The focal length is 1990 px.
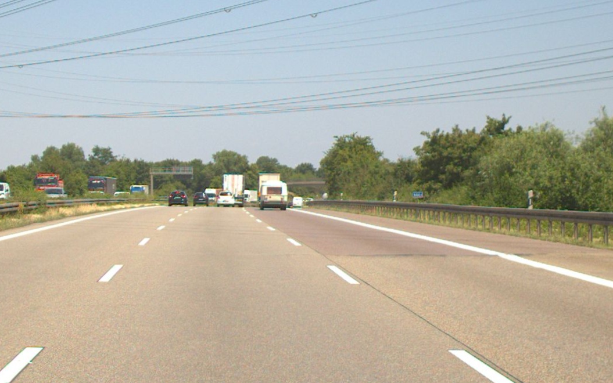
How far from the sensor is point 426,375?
1556 cm

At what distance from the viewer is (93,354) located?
669 inches

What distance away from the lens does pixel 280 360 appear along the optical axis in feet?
54.8

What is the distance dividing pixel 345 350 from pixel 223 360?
1.50 m

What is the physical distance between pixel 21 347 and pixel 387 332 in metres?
4.14

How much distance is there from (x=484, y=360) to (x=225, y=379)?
8.76 feet

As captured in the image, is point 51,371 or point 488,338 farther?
point 488,338

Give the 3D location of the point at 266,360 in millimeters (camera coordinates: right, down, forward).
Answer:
(-334, 1407, 16708)

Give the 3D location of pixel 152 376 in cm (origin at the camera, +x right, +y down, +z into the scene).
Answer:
(-118, 141, 1526)

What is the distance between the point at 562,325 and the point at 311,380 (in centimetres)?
637

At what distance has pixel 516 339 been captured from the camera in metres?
19.2

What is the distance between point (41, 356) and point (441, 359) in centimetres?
339

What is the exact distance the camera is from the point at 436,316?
73.7ft

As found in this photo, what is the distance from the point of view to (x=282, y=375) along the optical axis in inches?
611

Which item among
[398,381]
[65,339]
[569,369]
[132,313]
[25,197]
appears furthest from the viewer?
[25,197]

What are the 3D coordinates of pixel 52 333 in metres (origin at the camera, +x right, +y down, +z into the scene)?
(-2.46, 1.37, 19.18)

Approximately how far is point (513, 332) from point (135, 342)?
13.1 feet

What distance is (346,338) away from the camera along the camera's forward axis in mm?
19068

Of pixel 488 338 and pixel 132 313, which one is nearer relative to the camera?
pixel 488 338

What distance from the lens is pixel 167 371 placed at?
1571 centimetres

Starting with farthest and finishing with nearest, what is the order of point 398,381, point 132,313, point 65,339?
point 132,313 > point 65,339 > point 398,381

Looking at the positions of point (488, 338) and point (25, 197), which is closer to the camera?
point (488, 338)

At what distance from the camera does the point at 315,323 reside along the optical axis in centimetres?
2093
